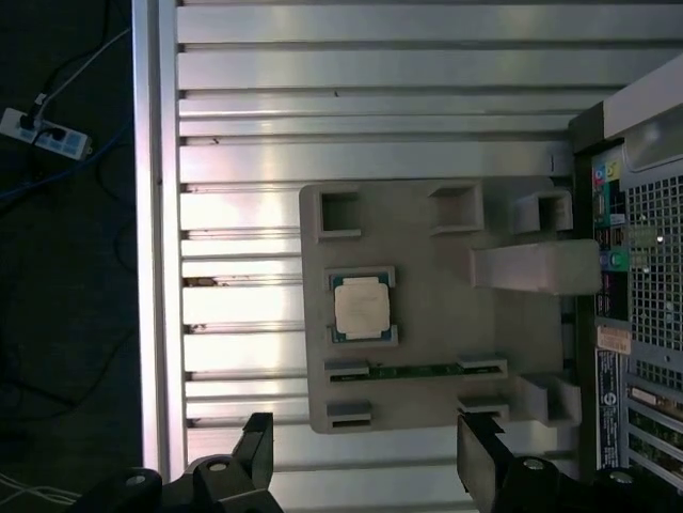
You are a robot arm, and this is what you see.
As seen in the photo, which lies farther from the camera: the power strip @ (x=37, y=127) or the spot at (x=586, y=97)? power strip @ (x=37, y=127)
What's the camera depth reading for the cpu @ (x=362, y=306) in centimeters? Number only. 33.7
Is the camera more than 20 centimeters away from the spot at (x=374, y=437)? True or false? true
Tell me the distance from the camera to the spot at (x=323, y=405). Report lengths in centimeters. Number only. 34.9
